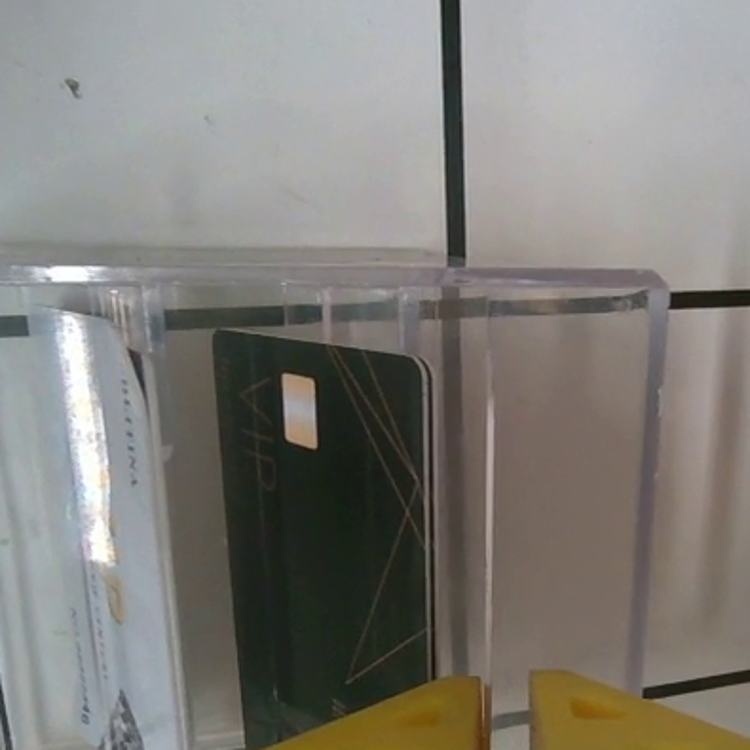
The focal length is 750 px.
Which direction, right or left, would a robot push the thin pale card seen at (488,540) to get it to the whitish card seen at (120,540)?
left
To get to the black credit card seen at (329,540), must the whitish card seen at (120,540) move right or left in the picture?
right
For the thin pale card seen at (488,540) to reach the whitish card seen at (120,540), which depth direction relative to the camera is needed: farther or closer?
closer
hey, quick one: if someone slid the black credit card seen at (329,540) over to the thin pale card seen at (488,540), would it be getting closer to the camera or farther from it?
farther
